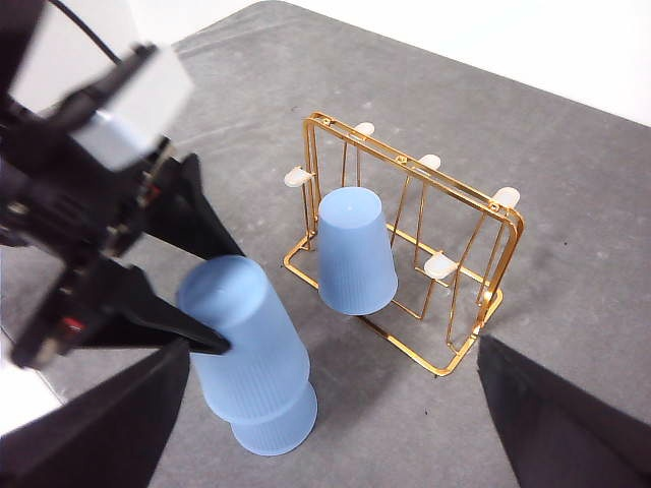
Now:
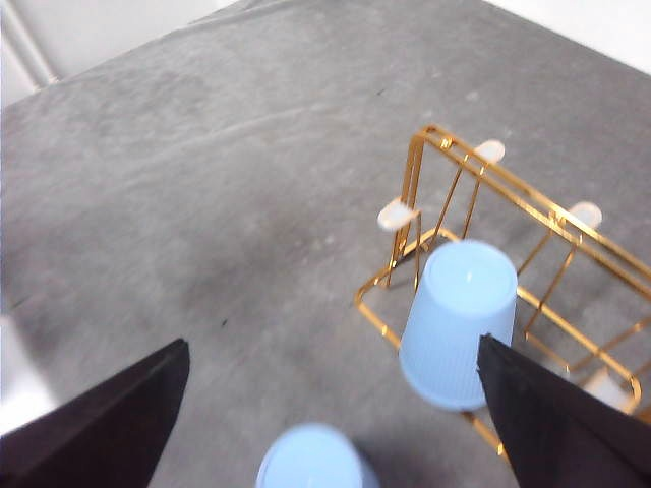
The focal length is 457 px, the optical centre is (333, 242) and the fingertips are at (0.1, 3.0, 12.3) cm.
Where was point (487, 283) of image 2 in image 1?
[361, 207]
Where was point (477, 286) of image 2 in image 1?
[354, 211]
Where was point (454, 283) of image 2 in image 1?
[339, 211]
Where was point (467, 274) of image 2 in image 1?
[348, 206]
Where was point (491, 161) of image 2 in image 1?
[365, 134]
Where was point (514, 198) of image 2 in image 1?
[376, 152]
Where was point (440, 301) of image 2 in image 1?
[330, 223]
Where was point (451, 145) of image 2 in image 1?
[331, 123]
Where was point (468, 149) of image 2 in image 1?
[348, 128]
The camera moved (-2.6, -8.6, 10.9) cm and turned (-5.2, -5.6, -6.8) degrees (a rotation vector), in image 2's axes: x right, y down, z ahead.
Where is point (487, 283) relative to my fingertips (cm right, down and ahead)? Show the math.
In image 1: (361, 207)
Lens distortion: small
Corrected for the turn = (361, 207) rotated by (5.2, 5.6, 6.8) degrees = (413, 171)
Disparity in y = 171 − 283 = -112 px
Pixels from centre = 171 − 242 = -71 px
Depth = (focal length × move down − pixels from centre × move ahead) ÷ disparity = (457 × (-8.6) − (-71) × 10.9) ÷ (-112) = (-3930.2 − (-773.9)) ÷ (-112) = -3156.3 ÷ (-112) = 28.2 cm
Right of the camera = (x − centre x) × depth ÷ focal length = (487 − 333) × 28.2 ÷ 457 = 9.5 cm
Down from the camera = (y − centre y) × depth ÷ focal length = (283 − 242) × 28.2 ÷ 457 = 2.5 cm
From the fingertips = (right, down, depth) − fingertips = (9.5, 2.5, 28.2) − (0.1, 3.0, 12.3) = (9.4, -0.5, 15.9) cm
Between the fingers? no
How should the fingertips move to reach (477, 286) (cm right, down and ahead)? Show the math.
In image 1: (354, 211)
Lens distortion: small
Corrected for the turn = (354, 211) rotated by (5.2, 5.6, 6.8) degrees = (406, 174)
Disparity in y = 174 − 286 = -112 px
Pixels from centre = 174 − 242 = -68 px
Depth = (focal length × move down − pixels from centre × move ahead) ÷ disparity = (457 × (-8.6) − (-68) × 10.9) ÷ (-112) = (-3930.2 − (-741.2)) ÷ (-112) = -3189 ÷ (-112) = 28.5 cm
Right of the camera = (x − centre x) × depth ÷ focal length = (477 − 333) × 28.5 ÷ 457 = 9.0 cm
Down from the camera = (y − centre y) × depth ÷ focal length = (286 − 242) × 28.5 ÷ 457 = 2.7 cm
From the fingertips = (right, down, depth) − fingertips = (9.0, 2.7, 28.5) − (0.1, 3.0, 12.3) = (8.9, -0.3, 16.2) cm
Between the fingers? no
